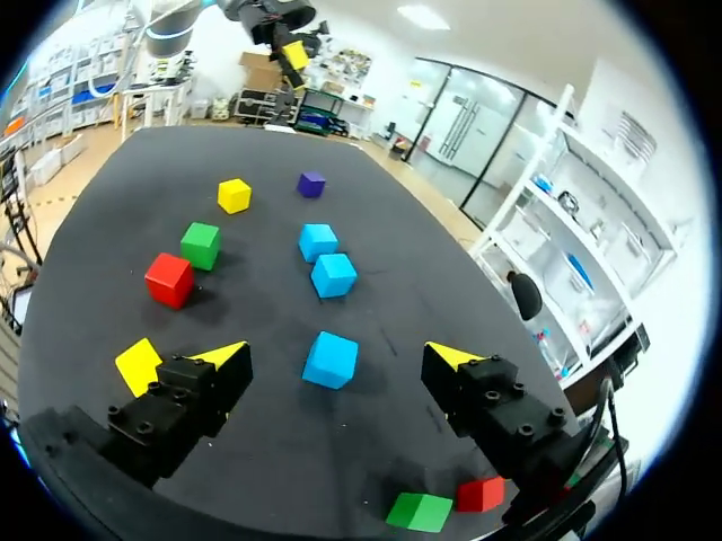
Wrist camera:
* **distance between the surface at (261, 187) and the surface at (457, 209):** 139.7 in
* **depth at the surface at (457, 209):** 129.3 in
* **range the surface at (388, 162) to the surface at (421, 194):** 37.5 in
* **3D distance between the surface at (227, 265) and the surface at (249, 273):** 1.0 in
